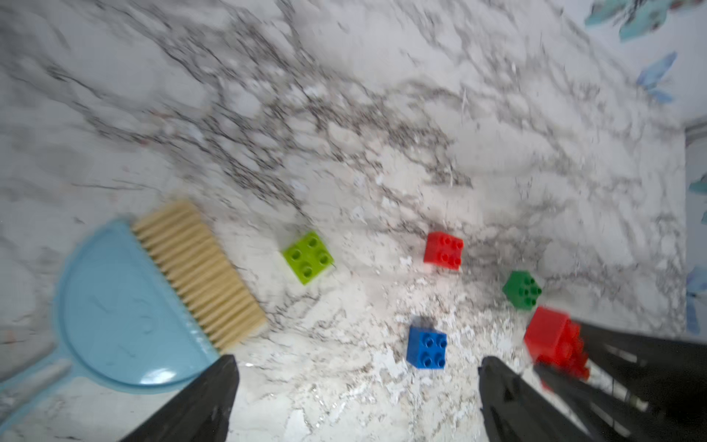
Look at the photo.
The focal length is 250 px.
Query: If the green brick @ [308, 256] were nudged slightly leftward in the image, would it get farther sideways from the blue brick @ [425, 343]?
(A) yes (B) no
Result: A
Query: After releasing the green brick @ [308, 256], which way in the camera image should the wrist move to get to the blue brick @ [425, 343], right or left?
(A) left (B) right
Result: B
